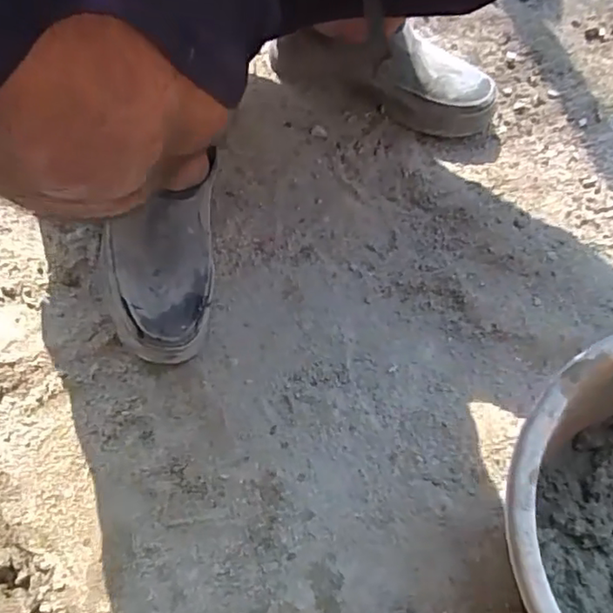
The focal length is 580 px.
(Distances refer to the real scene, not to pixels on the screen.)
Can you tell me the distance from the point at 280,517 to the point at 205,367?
15.9 centimetres

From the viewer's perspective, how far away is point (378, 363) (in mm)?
590

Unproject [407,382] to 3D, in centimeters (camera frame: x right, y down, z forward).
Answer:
(10.0, 8.0, 58.2)

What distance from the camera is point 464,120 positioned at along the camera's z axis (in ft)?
2.306

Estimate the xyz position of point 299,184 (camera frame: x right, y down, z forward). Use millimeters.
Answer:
(-10, -132, 683)

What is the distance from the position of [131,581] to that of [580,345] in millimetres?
491

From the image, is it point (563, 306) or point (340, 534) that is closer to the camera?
point (340, 534)

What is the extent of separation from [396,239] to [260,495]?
1.053ft

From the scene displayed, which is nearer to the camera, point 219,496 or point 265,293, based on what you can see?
point 219,496

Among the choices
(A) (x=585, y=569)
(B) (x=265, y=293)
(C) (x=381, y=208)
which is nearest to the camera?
(A) (x=585, y=569)

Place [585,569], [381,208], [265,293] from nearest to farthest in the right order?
1. [585,569]
2. [265,293]
3. [381,208]

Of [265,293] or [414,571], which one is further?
[265,293]

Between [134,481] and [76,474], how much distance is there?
0.183 ft

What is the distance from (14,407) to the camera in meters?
0.540

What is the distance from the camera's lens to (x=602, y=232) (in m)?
0.680

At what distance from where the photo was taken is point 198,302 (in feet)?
1.794

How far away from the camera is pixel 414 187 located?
2.287ft

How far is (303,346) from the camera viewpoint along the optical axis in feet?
1.926

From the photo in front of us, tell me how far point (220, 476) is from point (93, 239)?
274mm

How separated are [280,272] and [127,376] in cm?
19.2

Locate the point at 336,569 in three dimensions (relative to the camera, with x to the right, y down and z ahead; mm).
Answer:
(26, 234, 490)

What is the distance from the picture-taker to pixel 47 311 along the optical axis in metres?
0.571

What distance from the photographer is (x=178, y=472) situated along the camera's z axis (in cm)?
52.3
